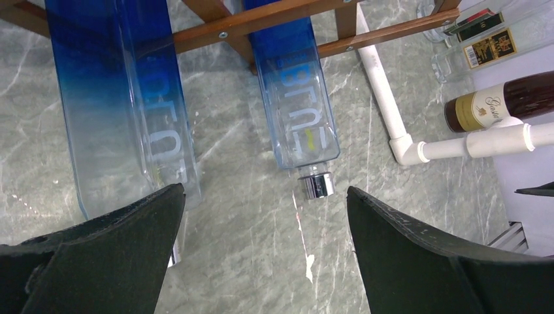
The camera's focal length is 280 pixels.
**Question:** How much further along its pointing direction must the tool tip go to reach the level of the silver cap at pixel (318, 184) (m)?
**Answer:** Close to 0.069 metres.

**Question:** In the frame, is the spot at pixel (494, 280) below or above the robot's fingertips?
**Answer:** In the frame, the spot at pixel (494, 280) is below the robot's fingertips.

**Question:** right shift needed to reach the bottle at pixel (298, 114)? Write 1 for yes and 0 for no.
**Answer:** 1

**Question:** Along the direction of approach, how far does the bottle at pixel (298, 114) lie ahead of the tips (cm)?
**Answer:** 15.5 centimetres ahead.

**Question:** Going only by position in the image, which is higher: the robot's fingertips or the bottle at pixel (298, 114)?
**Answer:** The bottle at pixel (298, 114) is higher in the image.

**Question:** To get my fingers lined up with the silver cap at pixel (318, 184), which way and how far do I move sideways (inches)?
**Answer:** Roughly 1.8 inches to the right.

